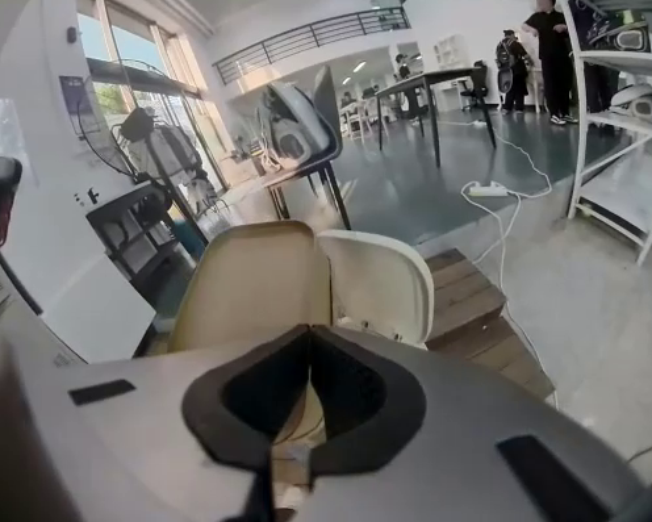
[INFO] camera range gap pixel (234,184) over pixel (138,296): 294 cm
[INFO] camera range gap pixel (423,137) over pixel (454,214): 130 cm
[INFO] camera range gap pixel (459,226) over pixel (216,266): 64 cm
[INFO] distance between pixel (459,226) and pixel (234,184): 433 cm
